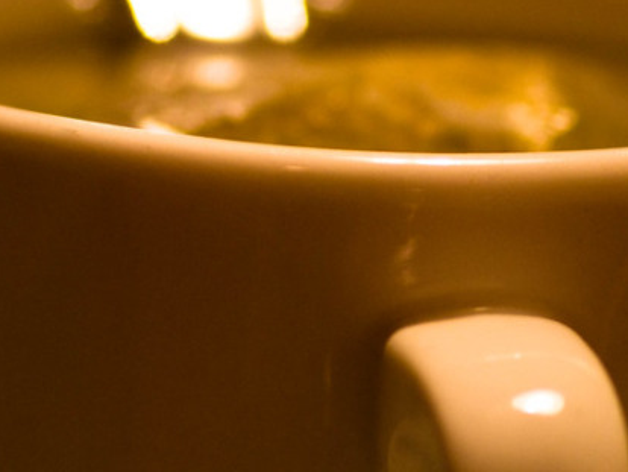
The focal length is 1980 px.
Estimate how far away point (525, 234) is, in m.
0.137
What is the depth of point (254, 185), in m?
0.134
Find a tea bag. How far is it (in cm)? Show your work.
Position in the image: (384, 100)
Endpoints: (144, 103), (563, 100)
Apparent size = √((563 - 144)² + (103 - 100)²) = 419 px
Physical size ≈ 3.7 cm
Depth = focal length × physical size / apparent size = 1980 × 3.7 / 419 = 17.5 cm
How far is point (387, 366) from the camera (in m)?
0.135
